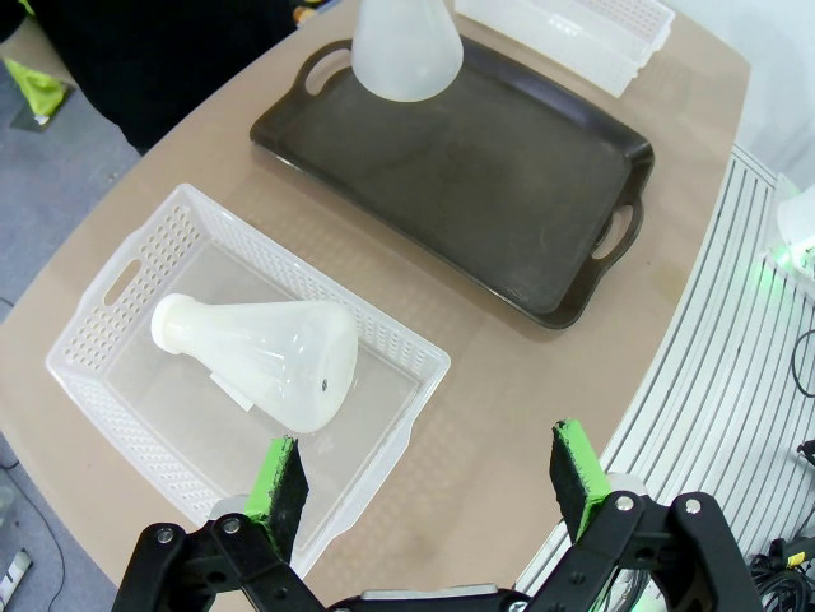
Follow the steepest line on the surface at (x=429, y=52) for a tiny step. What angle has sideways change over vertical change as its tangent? approx. 15 deg
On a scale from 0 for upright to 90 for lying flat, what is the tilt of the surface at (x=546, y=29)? approx. 7 deg
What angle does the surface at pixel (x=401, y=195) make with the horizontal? approx. 0 deg
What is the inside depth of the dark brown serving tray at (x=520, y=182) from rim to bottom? approx. 1 inch
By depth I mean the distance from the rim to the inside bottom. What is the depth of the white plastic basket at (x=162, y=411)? approx. 3 inches
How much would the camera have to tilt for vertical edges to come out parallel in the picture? approx. 71 deg
